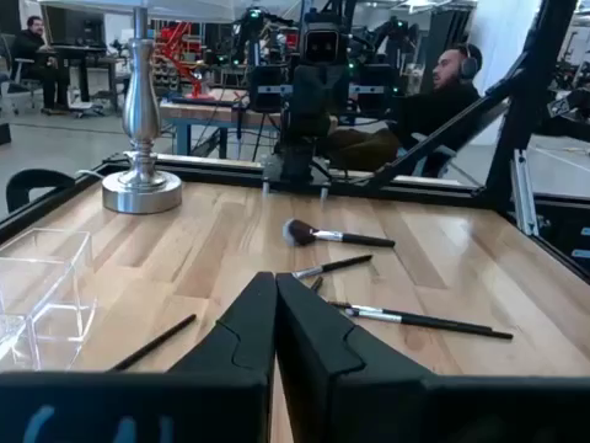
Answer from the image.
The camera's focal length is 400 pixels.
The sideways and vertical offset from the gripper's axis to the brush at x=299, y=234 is 6.4 centimetres right and 14.2 centimetres down.
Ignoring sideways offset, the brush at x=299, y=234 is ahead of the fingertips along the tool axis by 41.3 centimetres.
